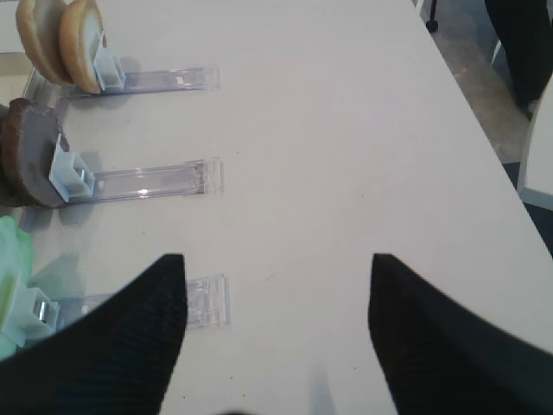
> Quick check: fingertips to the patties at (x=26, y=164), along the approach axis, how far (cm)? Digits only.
20.3
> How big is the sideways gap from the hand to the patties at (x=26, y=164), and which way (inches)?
left 7.4
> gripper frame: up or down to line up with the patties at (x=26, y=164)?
down
